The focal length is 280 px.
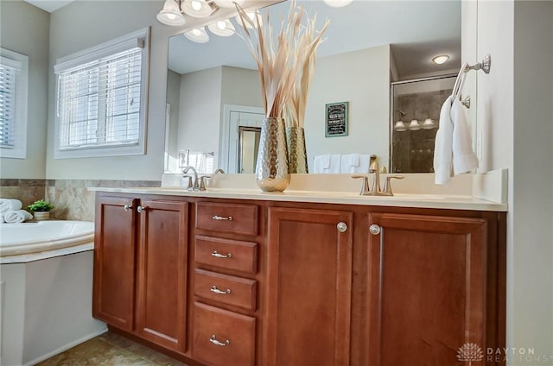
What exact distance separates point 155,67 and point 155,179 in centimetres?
92

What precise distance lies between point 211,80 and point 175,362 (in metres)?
1.87

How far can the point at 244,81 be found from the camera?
1978 mm

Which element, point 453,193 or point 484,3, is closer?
point 484,3

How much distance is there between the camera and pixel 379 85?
1.59 m

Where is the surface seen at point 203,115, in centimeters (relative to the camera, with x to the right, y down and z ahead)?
(-55, -51, 215)

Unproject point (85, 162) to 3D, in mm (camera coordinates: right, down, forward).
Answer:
(-1870, -199, 2795)

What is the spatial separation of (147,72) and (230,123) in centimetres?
98

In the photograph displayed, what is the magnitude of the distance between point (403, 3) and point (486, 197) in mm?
1137

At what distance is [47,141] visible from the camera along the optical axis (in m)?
3.09

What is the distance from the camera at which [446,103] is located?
42.9 inches

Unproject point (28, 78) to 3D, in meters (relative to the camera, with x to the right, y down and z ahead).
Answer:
(-2.57, -1.08, 2.94)

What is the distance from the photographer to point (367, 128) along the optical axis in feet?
5.23

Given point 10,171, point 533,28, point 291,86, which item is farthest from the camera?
point 10,171

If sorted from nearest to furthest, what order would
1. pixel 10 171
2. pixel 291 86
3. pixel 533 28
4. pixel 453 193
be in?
pixel 533 28
pixel 453 193
pixel 291 86
pixel 10 171

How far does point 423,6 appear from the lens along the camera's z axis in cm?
151

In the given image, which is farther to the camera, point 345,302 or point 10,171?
point 10,171

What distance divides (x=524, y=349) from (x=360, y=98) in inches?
50.2

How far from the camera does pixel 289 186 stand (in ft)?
5.87

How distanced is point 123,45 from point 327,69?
1.93 metres

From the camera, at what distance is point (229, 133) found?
2023mm

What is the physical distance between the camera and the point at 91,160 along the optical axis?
2754 mm

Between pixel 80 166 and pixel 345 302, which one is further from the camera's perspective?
pixel 80 166
